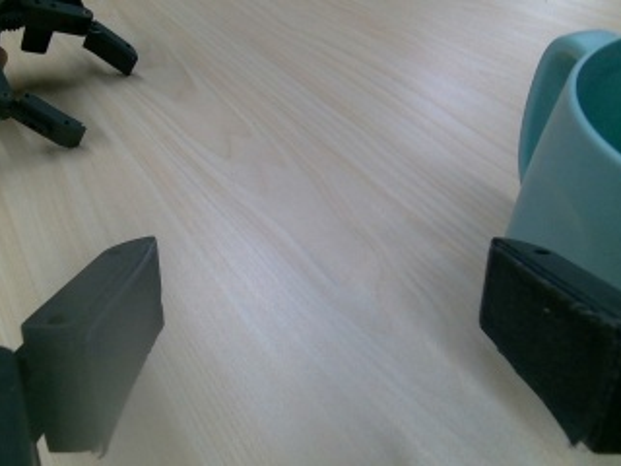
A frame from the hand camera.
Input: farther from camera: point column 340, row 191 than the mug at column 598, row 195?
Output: yes
